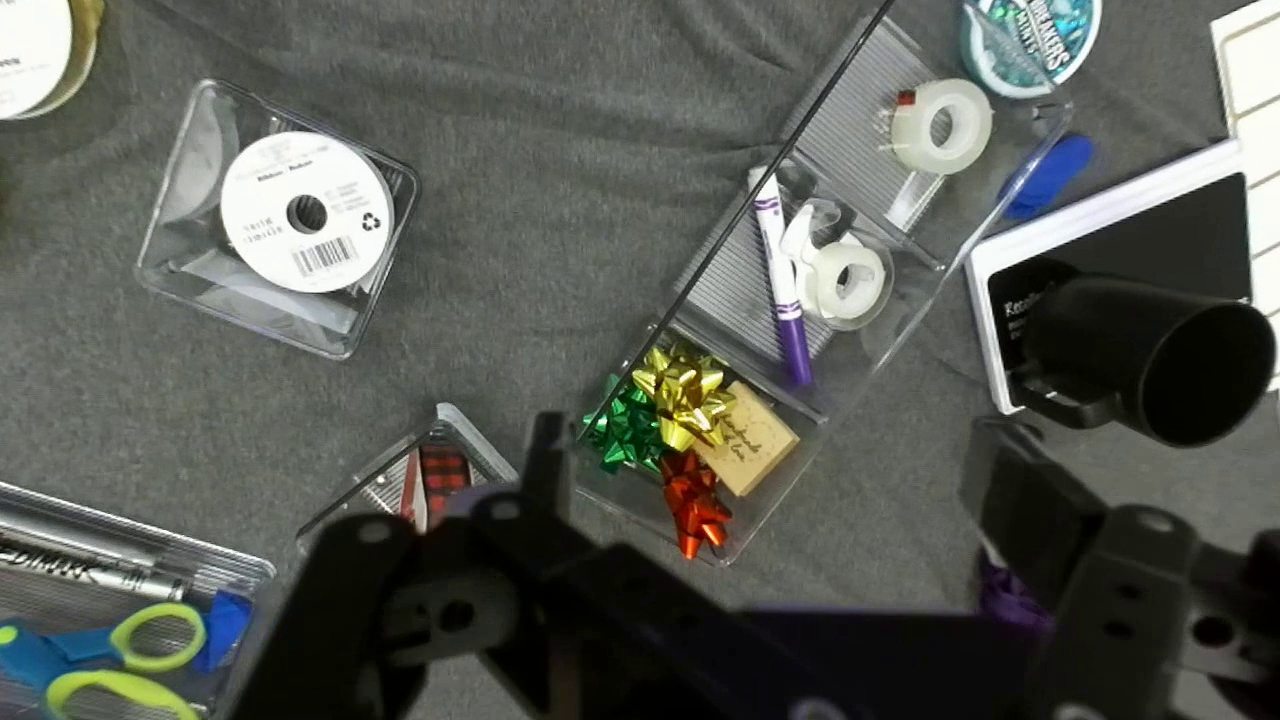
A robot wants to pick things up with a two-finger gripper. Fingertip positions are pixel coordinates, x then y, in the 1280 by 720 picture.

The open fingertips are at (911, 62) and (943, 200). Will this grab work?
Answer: Yes

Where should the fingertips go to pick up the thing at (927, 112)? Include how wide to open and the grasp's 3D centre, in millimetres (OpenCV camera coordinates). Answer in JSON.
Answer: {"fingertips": [[934, 192], [947, 63]], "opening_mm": 73, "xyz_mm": [178, -139, 435]}

